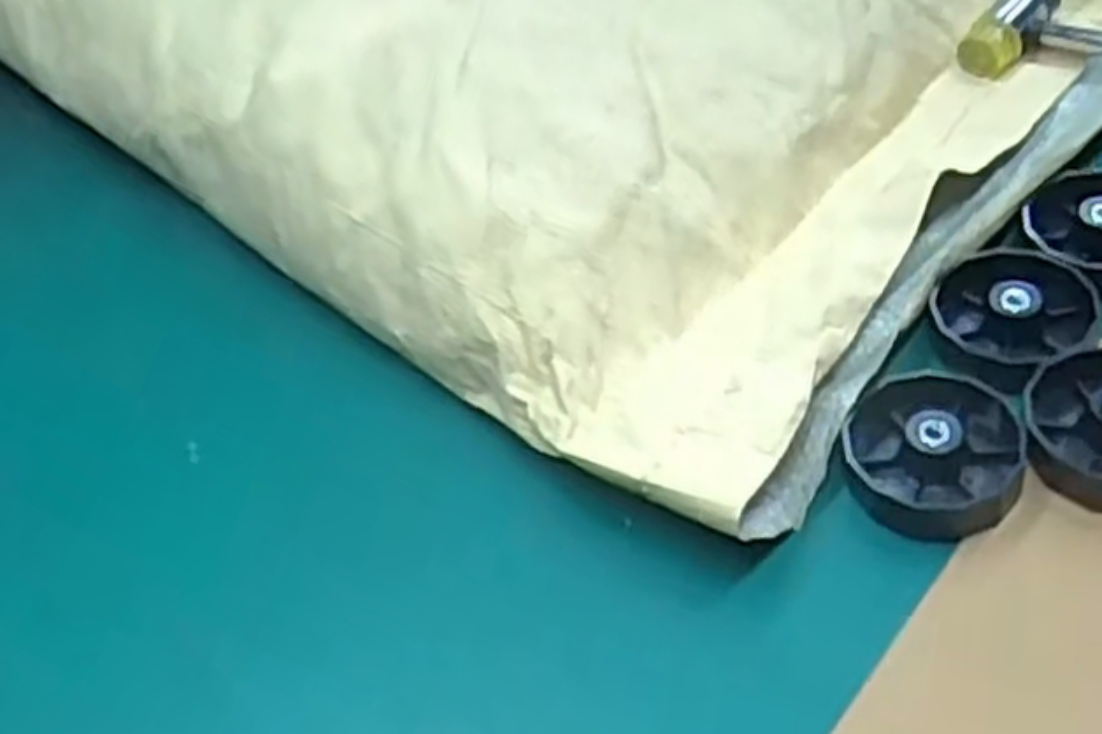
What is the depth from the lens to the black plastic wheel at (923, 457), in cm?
47.9
